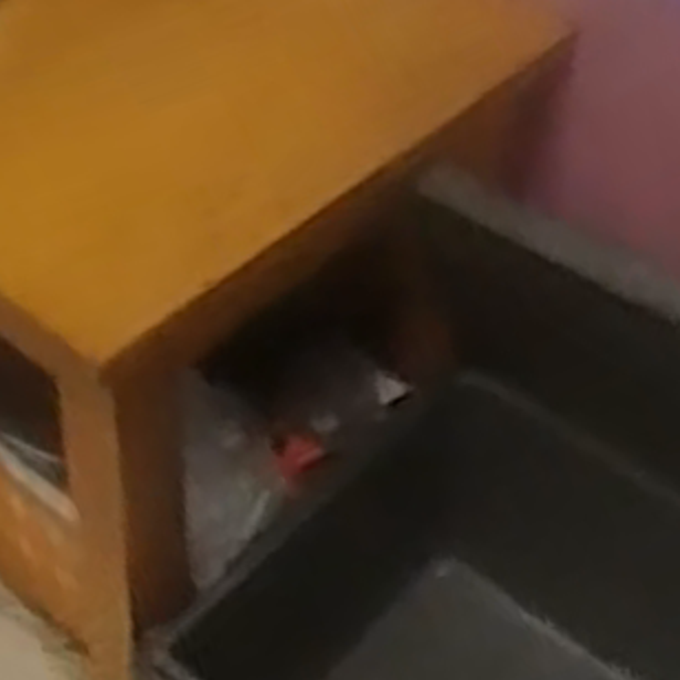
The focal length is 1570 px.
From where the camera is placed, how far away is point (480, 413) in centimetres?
170.9

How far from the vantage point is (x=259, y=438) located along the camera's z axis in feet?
5.360

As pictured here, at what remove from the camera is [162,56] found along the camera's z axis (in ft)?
4.976

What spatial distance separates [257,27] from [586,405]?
52.4cm

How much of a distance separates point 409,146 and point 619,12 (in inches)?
10.58

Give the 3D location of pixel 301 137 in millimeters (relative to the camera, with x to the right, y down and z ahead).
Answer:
(-33, -175, 1356)

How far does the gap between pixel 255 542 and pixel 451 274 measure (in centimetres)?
34.5

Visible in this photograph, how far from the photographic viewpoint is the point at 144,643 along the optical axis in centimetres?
143.3

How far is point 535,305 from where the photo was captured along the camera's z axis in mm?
1610

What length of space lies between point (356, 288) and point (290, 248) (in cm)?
39.0

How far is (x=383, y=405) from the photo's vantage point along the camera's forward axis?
166.8 centimetres

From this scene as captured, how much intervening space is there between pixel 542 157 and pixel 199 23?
1.179 ft

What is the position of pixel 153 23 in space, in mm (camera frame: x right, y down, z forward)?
(-182, -309, 1528)

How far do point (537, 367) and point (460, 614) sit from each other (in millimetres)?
327

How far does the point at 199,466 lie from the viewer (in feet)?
5.234

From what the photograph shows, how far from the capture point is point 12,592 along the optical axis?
1.786 metres

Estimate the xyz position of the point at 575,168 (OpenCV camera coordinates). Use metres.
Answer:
(0.225, -0.164, 1.500)

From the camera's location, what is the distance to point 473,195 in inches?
53.63
